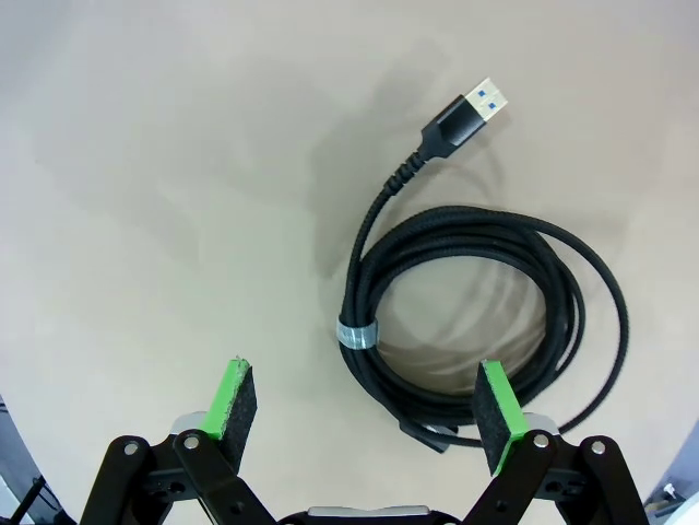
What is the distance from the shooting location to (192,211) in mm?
177

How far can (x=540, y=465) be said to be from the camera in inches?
3.17

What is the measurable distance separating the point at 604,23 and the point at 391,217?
14.5cm

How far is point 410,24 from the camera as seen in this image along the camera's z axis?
0.143 meters

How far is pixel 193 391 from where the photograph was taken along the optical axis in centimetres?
21.5

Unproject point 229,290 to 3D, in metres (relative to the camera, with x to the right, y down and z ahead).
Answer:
(-0.060, 0.010, 0.190)

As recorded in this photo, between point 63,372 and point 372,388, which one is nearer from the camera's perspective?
point 372,388

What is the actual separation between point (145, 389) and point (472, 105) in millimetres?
236

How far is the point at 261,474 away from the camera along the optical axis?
239 millimetres

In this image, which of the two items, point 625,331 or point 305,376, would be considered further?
point 305,376

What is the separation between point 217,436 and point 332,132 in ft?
0.412

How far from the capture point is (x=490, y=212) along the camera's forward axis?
0.504 feet

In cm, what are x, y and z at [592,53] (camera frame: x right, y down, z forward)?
(11.3, -10.2, 14.0)

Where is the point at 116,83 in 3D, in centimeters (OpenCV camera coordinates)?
(-11.4, -9.1, 15.4)

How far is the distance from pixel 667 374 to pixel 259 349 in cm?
26.5

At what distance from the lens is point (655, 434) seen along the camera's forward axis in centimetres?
22.1

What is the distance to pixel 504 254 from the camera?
0.534ft

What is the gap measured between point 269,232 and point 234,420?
0.306ft

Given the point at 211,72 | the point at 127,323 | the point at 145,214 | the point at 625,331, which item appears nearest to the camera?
the point at 625,331

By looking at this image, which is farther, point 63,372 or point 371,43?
point 63,372

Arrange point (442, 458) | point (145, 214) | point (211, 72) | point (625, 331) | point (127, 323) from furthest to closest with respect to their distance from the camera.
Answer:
point (442, 458) → point (127, 323) → point (145, 214) → point (211, 72) → point (625, 331)

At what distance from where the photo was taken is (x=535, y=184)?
0.165 meters

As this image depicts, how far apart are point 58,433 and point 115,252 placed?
0.198 meters
